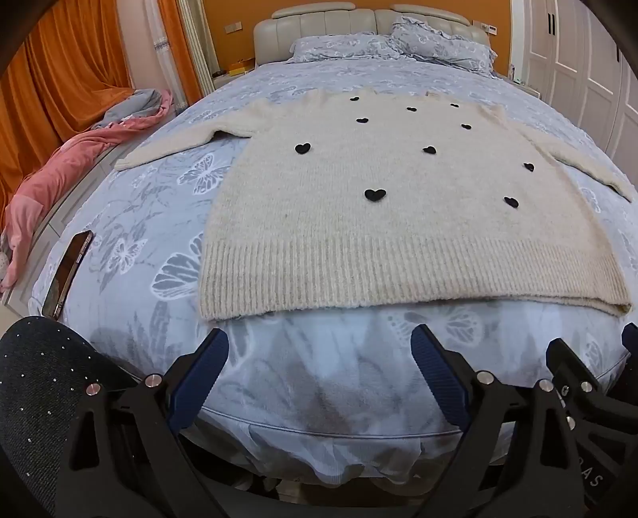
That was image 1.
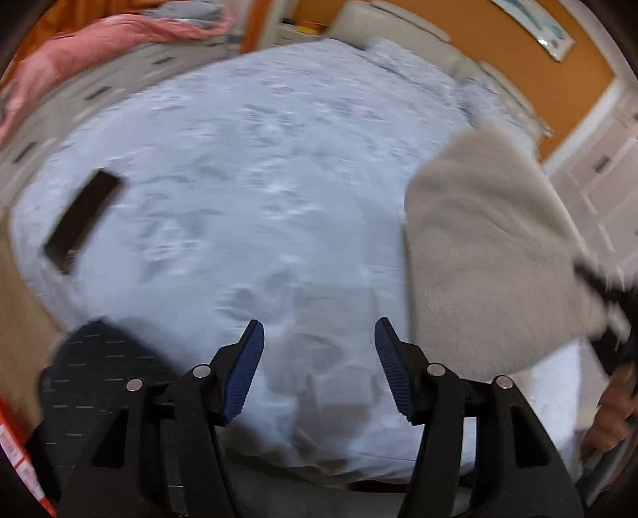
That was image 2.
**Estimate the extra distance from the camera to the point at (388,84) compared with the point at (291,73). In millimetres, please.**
Roughly 297 millimetres farther from the camera.

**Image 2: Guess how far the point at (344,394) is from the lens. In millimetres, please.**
The point at (344,394) sits about 242 millimetres away.

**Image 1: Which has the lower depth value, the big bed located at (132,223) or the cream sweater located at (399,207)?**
The cream sweater is closest.

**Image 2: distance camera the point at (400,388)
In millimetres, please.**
77 millimetres or so.

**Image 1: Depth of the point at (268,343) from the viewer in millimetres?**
Close to 158 millimetres.

